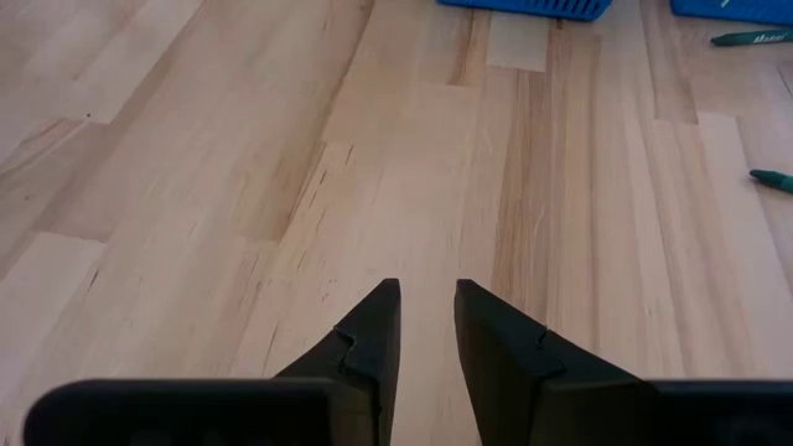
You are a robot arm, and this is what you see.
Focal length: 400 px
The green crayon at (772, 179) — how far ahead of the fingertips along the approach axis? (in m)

0.125

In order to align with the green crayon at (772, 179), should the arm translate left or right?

right

